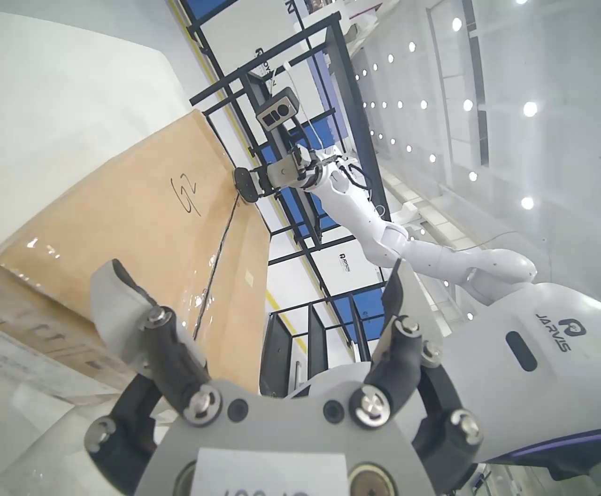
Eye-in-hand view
Question: I want to know how far pixel 300,69 is from the camera. Measure in m. Tell me briefly.
Answer: Looks like 2.482 meters.

Question: Estimate the real-world distance between pixel 111,27 and pixel 501,446. Measure in m. Tell me briefly.
Answer: roughly 2.414 meters

Question: Pixel 501,446 closer than 0.71 meters to the lens? Answer yes or no.
Answer: yes

Question: Work out how far pixel 393,228 is from the camera's viewpoint. Measure in m. Tell me briefly.
Answer: It's roughly 0.634 meters from the lens.

Question: What distance is there between pixel 487,375 and pixel 83,233 in m? Tell me briefly.
Answer: My estimate is 0.553 meters.

Question: At what distance from the camera does pixel 487,375 appear in m? Tell me briefly.
Answer: 0.351 meters or so.

Question: I'd like the distance from the camera to pixel 111,27. Measure in m. Tell me briefly.
Answer: That's 1.241 meters.

